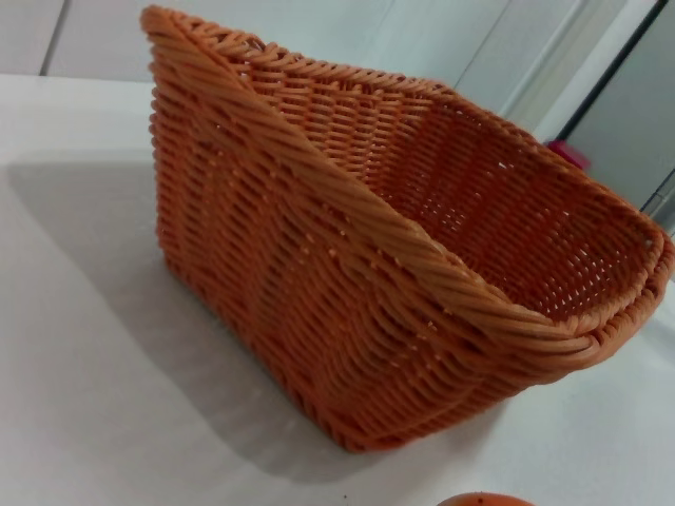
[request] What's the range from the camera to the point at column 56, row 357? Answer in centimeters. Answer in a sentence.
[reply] Relative to the camera, the point at column 56, row 357 sits at a depth of 15.7 centimeters.
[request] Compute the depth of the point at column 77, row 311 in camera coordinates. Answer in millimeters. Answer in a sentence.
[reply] Looking through the camera, the point at column 77, row 311 is about 173 millimeters away.
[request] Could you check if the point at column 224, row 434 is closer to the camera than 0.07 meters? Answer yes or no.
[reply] no
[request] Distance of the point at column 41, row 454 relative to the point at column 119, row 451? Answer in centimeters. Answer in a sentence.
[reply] The distance of the point at column 119, row 451 from the point at column 41, row 454 is about 1.6 centimeters.
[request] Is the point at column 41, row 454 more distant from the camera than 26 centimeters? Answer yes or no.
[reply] no
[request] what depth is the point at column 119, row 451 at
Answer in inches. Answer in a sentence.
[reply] The point at column 119, row 451 appears at a camera distance of 5.7 inches.
